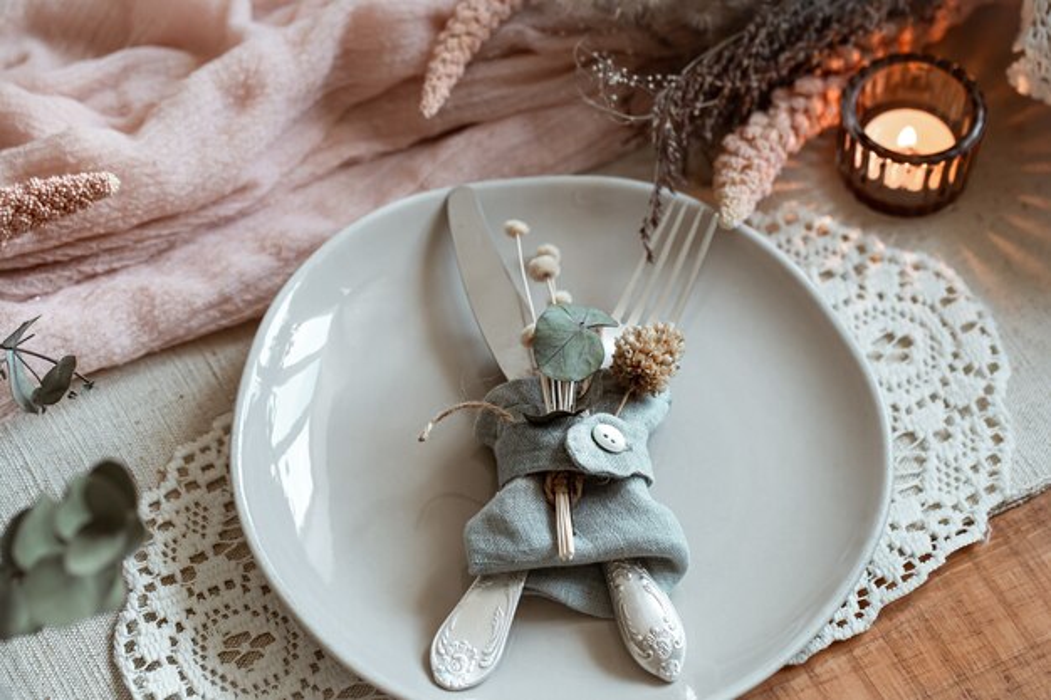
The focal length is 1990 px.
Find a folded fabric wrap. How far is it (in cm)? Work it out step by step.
Position in the image: (600, 502)
Edges: (533, 378), (611, 615)
Size in pixels = sqrt((611 - 533)**2 + (615 - 378)**2) = 250 px
True size ~ 9.7 cm
Distance from the camera = focal length * true size / size in pixels = 1990 * 9.7 / 250 = 77.2 cm
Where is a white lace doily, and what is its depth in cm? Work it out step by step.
Position in the image: (927, 521)
Edges: (115, 642), (1008, 373)
Size in pixels = sqrt((1008 - 115)**2 + (642 - 373)**2) = 933 px
True size ~ 38.9 cm
Distance from the camera = focal length * true size / size in pixels = 1990 * 38.9 / 933 = 83.0 cm
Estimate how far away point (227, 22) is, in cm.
91.9
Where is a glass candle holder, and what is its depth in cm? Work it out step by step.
Position in the image: (909, 133)
Edges: (887, 212), (932, 57)
Size in pixels = sqrt((932 - 887)**2 + (212 - 57)**2) = 161 px
True size ~ 7.5 cm
Distance from the camera = focal length * true size / size in pixels = 1990 * 7.5 / 161 = 92.7 cm
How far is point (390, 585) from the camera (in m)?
0.787
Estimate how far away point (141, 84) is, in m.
0.920
